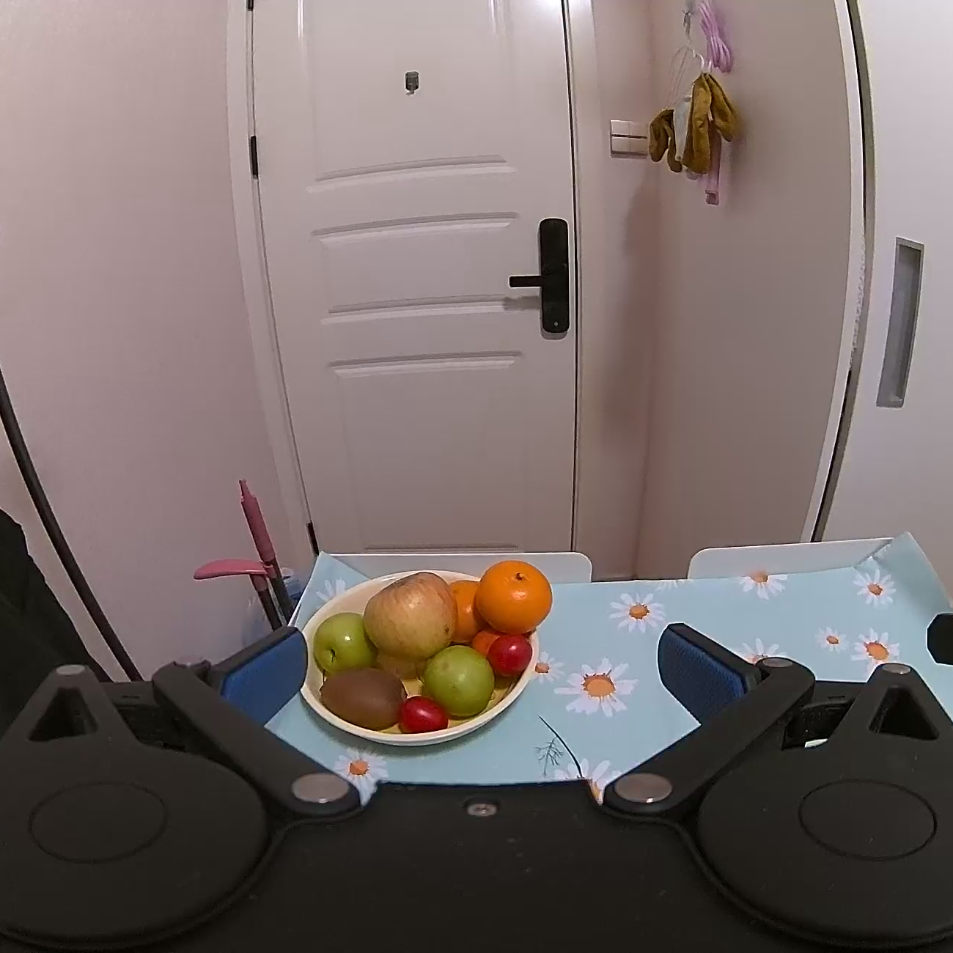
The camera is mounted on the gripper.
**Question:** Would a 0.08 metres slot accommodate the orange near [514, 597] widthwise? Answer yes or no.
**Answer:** yes

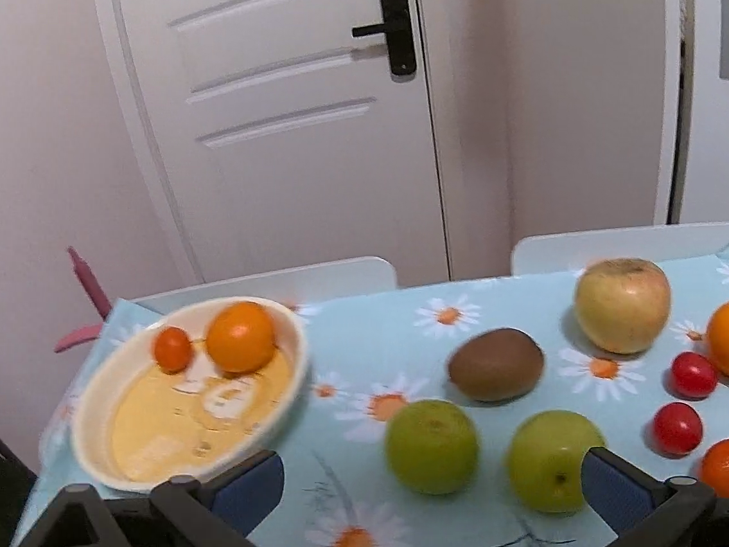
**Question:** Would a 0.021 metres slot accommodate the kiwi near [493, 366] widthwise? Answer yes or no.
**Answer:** no

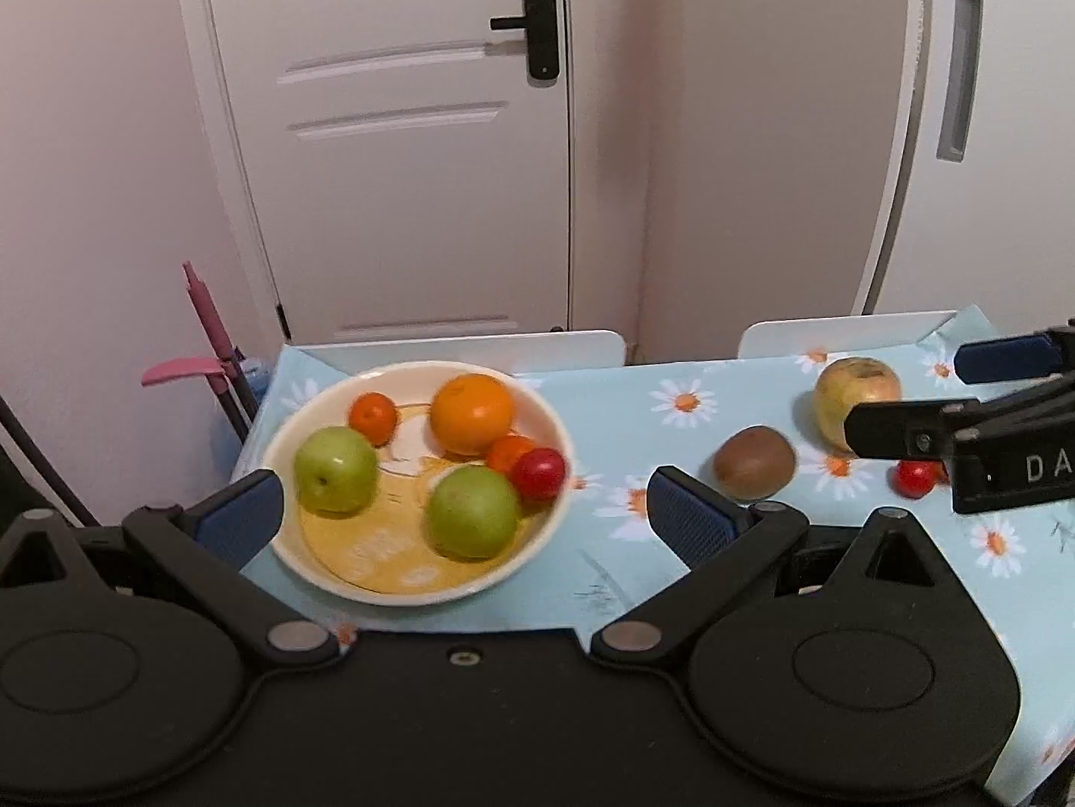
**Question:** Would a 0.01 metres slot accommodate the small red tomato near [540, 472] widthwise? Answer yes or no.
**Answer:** no

